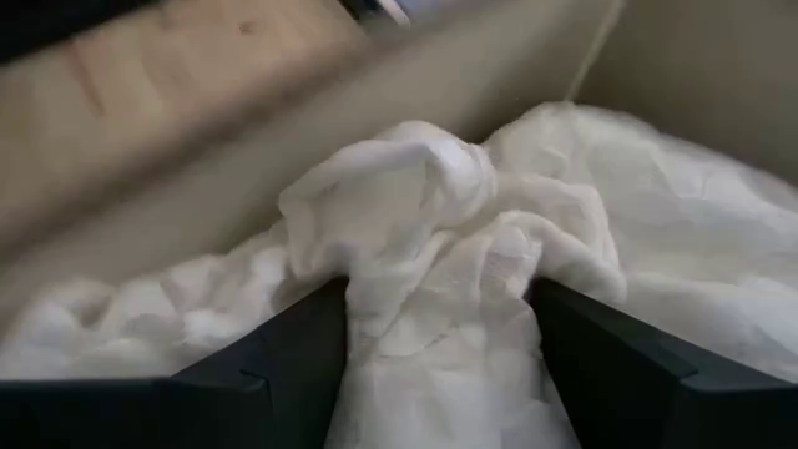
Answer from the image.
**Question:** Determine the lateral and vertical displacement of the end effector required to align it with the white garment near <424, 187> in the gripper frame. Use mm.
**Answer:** Roughly 5 millimetres left and 30 millimetres up.

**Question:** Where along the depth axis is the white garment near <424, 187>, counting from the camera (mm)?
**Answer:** Somewhere near 97 millimetres.

